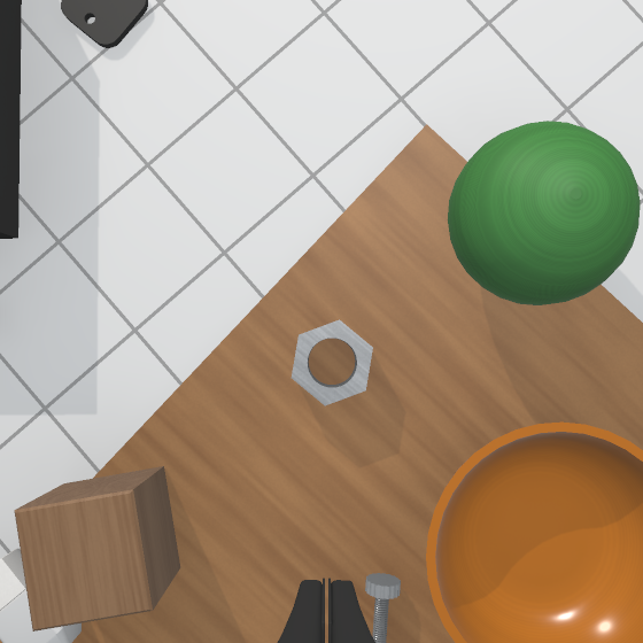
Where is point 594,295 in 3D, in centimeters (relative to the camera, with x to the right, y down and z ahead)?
(9.8, -0.9, 22.0)

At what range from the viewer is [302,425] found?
0.720 feet

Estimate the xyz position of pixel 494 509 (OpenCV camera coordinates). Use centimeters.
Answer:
(6.1, 6.6, 21.4)

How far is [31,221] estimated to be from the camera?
22.4 centimetres

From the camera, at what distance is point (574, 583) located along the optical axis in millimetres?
213

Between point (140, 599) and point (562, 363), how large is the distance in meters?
0.161

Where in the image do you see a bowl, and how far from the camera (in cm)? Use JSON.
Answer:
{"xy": [542, 540], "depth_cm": 21.3}

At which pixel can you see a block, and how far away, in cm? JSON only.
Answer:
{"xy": [98, 548], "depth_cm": 18.2}

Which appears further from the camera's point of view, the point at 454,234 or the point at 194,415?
the point at 194,415

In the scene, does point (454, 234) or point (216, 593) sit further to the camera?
point (216, 593)

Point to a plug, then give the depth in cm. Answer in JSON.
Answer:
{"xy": [18, 610], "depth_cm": 19.9}

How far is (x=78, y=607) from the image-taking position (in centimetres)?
18.2

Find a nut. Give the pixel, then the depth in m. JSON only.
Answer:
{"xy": [338, 390], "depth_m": 0.206}

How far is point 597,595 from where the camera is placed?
21.1 cm

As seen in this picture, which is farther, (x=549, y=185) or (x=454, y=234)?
(x=454, y=234)

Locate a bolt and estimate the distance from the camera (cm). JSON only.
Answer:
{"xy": [382, 593], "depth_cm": 20.5}

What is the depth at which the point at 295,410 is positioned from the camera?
0.721 feet

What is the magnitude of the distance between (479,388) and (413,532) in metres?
0.056

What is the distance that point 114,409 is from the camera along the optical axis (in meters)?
0.221

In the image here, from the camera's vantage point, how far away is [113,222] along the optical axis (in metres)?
0.224

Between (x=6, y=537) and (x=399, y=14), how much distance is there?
0.784 feet

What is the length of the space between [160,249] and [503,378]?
0.133 meters

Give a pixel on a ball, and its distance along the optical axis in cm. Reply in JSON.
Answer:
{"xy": [543, 212], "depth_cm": 16.6}
